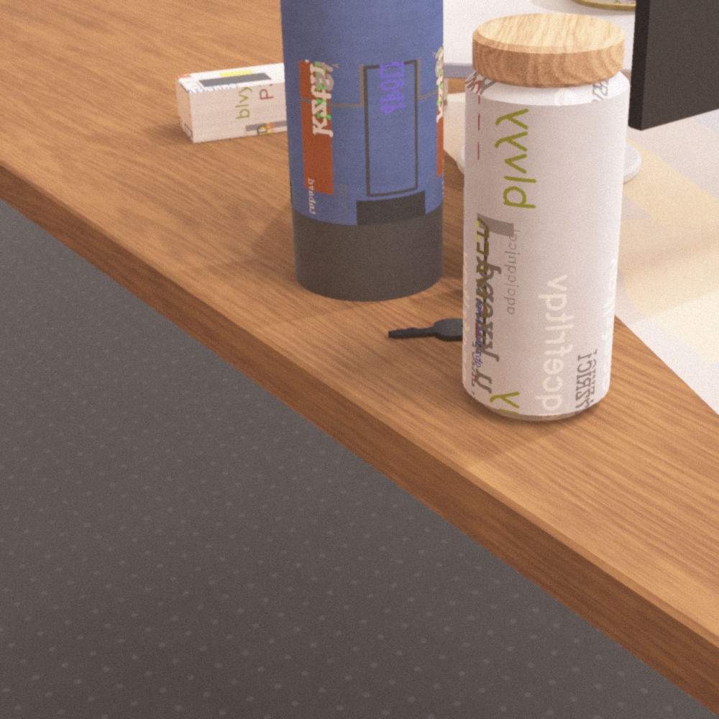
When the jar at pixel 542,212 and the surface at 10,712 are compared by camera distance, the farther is the surface at 10,712.
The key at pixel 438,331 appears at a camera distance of six hundred twelve millimetres.
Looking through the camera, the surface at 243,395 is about one thousand eight hundred forty-five millimetres away.
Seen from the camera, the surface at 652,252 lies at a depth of six hundred ninety-six millimetres.
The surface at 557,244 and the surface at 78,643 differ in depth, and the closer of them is the surface at 557,244.
